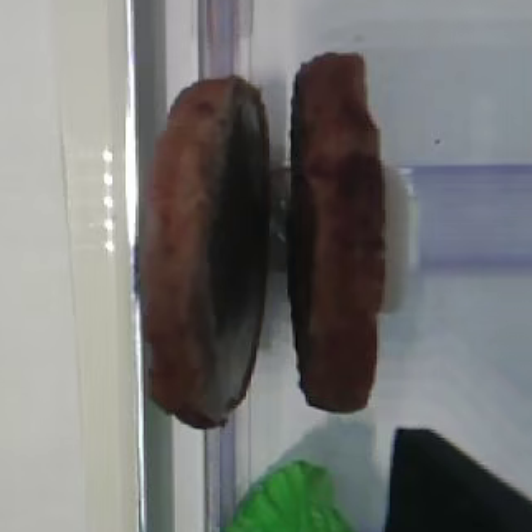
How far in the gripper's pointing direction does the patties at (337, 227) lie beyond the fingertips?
Roughly 2.3 in ahead of the tips.
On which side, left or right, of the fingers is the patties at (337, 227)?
Right for the patties at (337, 227).
